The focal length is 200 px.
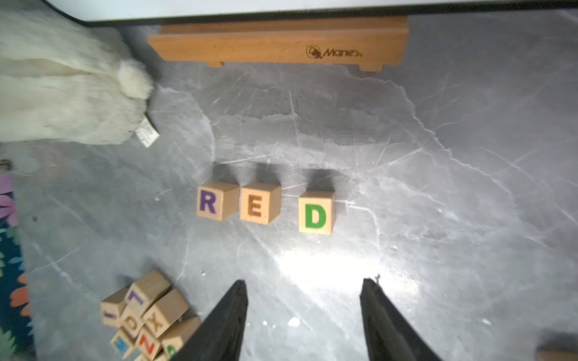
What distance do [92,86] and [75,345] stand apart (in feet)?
1.294

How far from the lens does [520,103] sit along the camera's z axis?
0.514 feet

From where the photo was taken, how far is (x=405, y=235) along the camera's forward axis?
0.610ft

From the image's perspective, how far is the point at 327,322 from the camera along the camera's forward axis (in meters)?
0.213

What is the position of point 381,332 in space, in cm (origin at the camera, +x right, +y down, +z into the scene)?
(2.9, 5.1, 7.1)

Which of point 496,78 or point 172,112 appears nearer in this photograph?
point 496,78

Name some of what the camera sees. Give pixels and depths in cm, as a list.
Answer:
- wooden stand (278, 40): 13.9 cm

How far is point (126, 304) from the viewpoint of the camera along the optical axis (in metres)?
0.257

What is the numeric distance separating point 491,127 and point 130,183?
0.389m

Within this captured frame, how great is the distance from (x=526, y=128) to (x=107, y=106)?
0.359 meters

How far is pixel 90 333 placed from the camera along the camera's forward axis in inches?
12.16

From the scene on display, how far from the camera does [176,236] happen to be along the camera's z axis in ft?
0.827

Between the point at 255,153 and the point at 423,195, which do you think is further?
the point at 255,153

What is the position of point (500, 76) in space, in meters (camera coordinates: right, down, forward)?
(0.159, -0.073, 0.158)

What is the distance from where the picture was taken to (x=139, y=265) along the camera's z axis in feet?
0.891

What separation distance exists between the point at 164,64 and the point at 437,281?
0.352 meters

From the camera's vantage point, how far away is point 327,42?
0.441ft

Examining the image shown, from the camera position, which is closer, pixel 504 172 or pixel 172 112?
pixel 504 172
